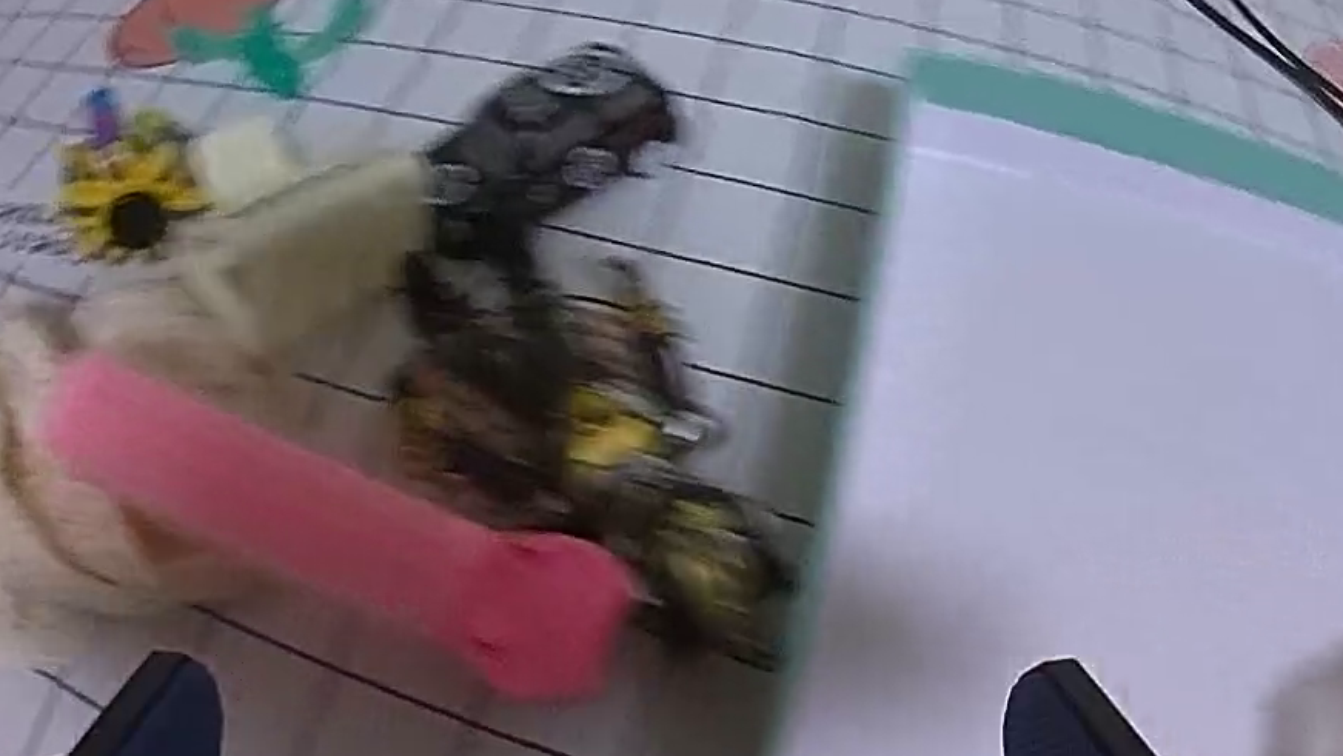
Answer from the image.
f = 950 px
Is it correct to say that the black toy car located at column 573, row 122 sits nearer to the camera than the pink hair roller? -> no
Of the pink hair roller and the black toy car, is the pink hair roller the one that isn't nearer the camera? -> no
